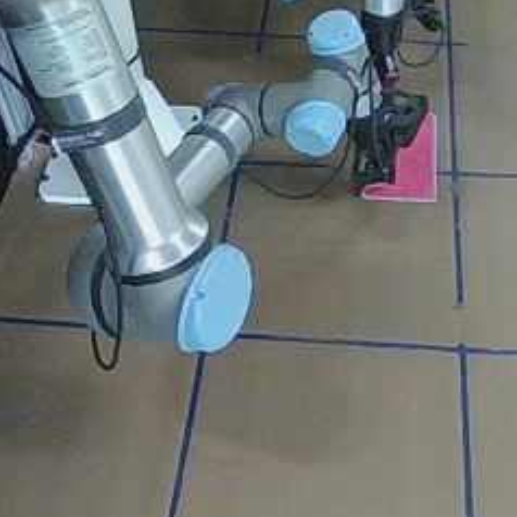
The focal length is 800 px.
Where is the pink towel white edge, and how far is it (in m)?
(415, 181), 1.435 m
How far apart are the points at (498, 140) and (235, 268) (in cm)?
86.1
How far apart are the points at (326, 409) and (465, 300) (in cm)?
30.8
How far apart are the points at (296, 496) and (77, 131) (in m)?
0.57
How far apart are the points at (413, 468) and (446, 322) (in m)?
0.27
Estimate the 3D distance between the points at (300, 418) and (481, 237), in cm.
47.3
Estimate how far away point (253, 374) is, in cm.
121.4
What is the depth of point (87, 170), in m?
0.75
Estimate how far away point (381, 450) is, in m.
1.14
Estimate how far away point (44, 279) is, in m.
1.32
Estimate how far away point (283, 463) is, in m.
1.12
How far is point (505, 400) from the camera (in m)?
1.18
